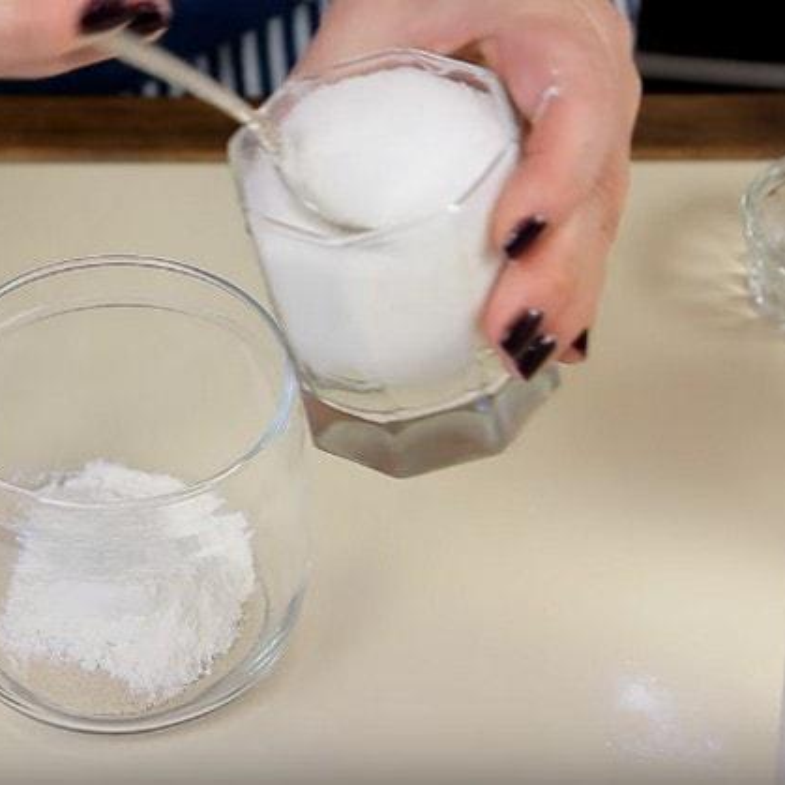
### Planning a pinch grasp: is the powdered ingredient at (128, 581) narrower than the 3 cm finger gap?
no

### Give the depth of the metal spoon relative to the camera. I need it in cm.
60.2 cm

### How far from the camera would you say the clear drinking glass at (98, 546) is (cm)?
59.9 cm

